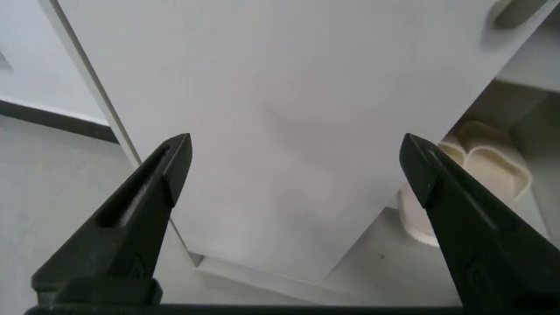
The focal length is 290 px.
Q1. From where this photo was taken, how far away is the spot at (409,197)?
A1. 37.5 centimeters

